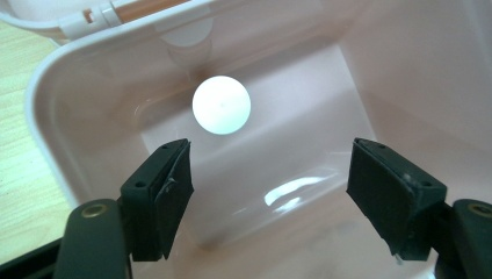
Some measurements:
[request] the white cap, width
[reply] ~0.039 m
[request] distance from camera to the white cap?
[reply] ~0.172 m
